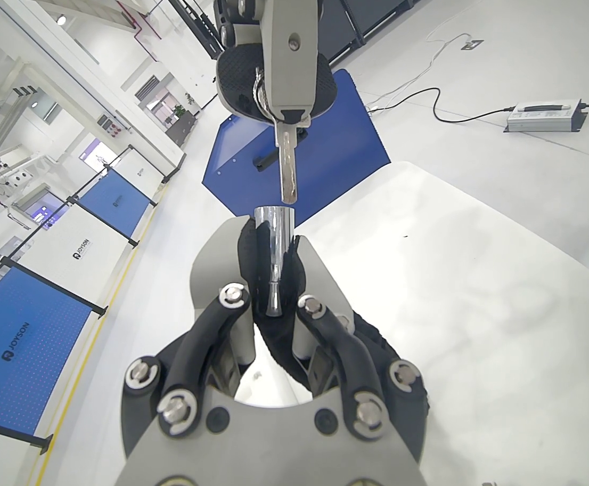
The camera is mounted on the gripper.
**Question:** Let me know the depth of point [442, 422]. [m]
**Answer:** The camera is 0.262 m from point [442, 422].

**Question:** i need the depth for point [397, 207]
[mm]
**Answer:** 492 mm or so.

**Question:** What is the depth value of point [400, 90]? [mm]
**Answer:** About 2112 mm from the camera.

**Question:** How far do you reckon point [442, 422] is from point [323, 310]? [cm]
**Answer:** It's about 27.6 cm.

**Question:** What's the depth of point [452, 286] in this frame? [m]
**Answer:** Maybe 0.344 m.

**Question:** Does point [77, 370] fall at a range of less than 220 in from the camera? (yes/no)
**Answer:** yes

